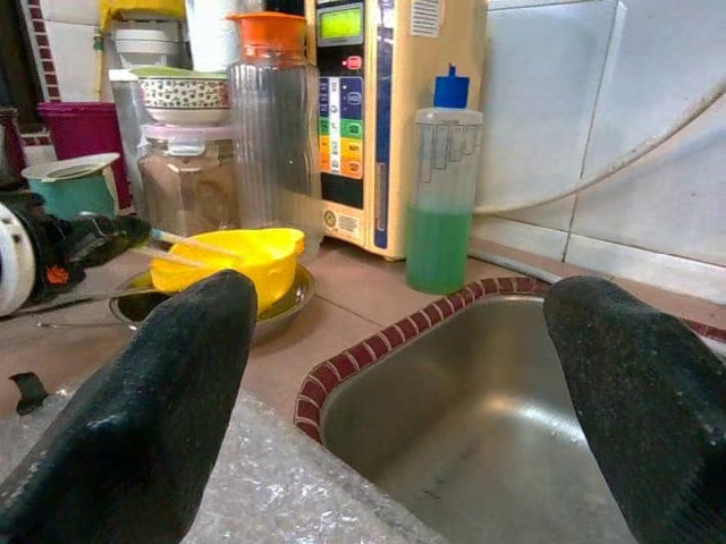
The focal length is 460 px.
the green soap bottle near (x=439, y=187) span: 0.21 m
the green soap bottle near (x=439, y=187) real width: 0.06 m
